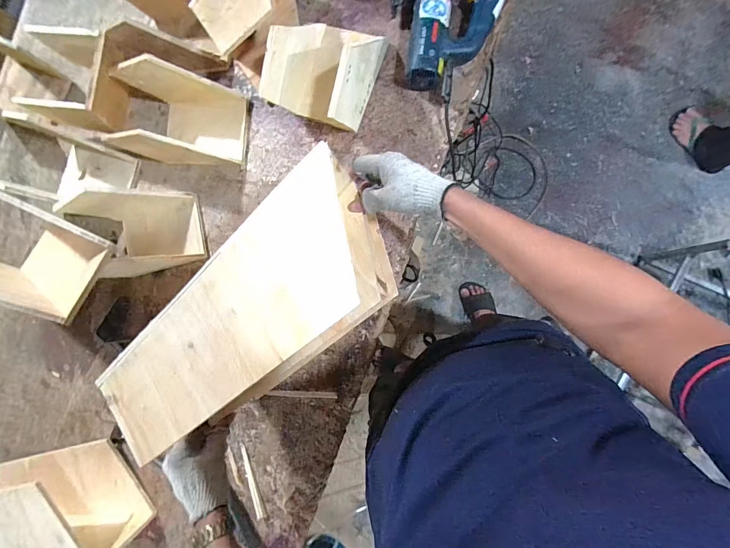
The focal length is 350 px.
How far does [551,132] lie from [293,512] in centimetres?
140.9

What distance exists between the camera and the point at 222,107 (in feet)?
2.198

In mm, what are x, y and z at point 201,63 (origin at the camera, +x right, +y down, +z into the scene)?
(-318, -409, 672)

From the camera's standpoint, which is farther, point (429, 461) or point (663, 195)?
point (663, 195)

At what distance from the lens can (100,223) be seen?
738 mm

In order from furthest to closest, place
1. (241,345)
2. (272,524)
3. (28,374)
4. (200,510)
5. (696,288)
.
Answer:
1. (696,288)
2. (28,374)
3. (272,524)
4. (200,510)
5. (241,345)

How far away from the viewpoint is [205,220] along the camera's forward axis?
0.694 m

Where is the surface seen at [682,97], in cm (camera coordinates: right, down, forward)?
(109.7, -60.8, 119.3)

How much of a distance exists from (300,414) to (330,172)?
46.6cm

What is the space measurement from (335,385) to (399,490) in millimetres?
331

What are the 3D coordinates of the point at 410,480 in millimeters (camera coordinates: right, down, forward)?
(41, 189, 316)

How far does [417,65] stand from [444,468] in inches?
23.17

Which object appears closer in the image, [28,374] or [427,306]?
[28,374]

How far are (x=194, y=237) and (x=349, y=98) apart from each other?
40.1cm

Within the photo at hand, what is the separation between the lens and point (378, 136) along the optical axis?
0.640m

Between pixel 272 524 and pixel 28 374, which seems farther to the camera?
pixel 28 374

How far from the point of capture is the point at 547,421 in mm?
288

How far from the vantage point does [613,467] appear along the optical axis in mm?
230

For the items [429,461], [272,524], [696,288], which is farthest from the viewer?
[696,288]

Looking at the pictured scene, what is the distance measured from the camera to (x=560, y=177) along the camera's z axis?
1254 millimetres

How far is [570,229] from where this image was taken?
123.7 cm

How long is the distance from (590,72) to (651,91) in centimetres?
21.2

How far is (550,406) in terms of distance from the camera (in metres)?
0.301
